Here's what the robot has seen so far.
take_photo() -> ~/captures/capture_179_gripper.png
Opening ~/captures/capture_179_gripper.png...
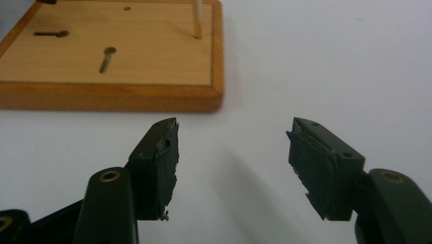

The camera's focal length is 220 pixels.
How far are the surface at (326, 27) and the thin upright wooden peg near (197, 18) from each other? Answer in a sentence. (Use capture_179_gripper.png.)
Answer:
A straight line from the surface at (326, 27) to the thin upright wooden peg near (197, 18) would be 13.9 centimeters long.
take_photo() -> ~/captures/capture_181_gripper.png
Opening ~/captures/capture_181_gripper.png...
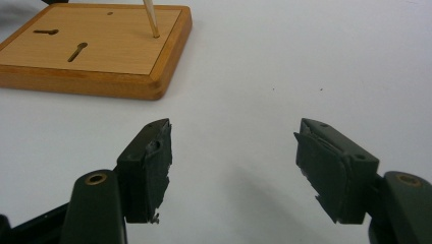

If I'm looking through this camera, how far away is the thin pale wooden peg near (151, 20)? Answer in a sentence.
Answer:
Looking through the camera, the thin pale wooden peg near (151, 20) is about 20.2 centimeters away.
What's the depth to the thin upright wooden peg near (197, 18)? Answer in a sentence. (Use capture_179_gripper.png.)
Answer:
Along the camera's viewing axis, the thin upright wooden peg near (197, 18) is 18.3 centimeters out.
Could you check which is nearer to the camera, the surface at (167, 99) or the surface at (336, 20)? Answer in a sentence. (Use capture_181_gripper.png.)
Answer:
Comparing the surface at (167, 99) and the surface at (336, 20), the smaller distance from the camera belongs to the surface at (167, 99).
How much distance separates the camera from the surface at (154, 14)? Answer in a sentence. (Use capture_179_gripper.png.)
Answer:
In camera coordinates, the surface at (154, 14) has a depth of 19.6 centimeters.
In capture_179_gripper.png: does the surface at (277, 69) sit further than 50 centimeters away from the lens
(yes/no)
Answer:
no
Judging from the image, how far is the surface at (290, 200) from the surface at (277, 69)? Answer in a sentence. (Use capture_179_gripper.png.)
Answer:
Between the surface at (290, 200) and the surface at (277, 69), the distance is 11.1 centimeters.
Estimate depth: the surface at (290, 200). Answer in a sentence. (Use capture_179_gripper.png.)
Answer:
The surface at (290, 200) appears at a camera distance of 13.2 centimeters.
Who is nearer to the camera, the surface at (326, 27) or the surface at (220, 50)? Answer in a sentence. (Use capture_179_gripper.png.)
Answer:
Between the surface at (326, 27) and the surface at (220, 50), the one that comes first in depth is the surface at (220, 50).
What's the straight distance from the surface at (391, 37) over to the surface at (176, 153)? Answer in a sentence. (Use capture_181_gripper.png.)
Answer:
Measured in 3D, the distance from the surface at (391, 37) to the surface at (176, 153) is 24.1 centimeters.
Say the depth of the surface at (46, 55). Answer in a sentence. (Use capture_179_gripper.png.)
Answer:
The estimated depth of the surface at (46, 55) from the camera is 16.4 centimeters.
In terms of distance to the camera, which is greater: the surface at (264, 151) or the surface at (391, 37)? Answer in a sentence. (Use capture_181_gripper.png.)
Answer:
Of the surface at (264, 151) and the surface at (391, 37), the one farther from the camera is the surface at (391, 37).
